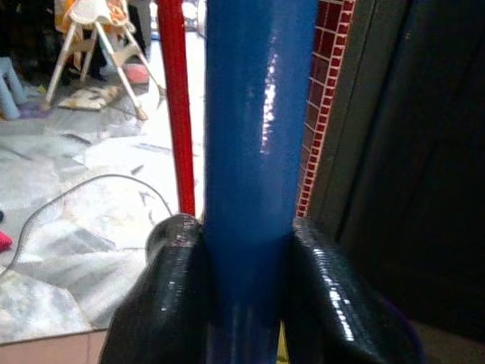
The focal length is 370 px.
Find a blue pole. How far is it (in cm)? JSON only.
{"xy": [258, 38], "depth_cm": 6.5}
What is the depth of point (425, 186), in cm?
82.3
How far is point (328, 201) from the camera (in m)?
0.912
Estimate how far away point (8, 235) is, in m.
1.274
